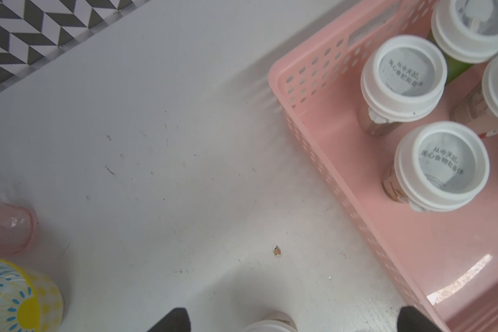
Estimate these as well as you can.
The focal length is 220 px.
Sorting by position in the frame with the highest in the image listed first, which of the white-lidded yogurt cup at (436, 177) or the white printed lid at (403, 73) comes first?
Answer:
the white printed lid
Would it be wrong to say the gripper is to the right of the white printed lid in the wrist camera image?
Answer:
yes
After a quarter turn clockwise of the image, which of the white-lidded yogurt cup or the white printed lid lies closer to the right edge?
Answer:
the white printed lid
